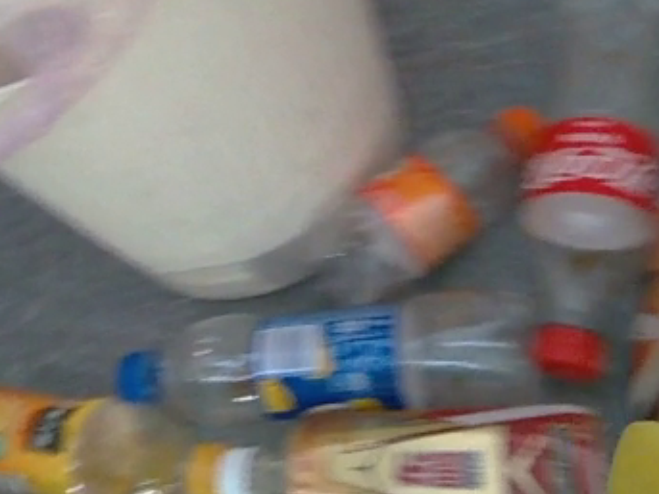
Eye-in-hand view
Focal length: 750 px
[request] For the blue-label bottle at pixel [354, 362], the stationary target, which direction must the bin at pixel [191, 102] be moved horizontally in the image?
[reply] right
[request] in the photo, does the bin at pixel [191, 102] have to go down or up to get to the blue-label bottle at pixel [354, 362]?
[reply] down
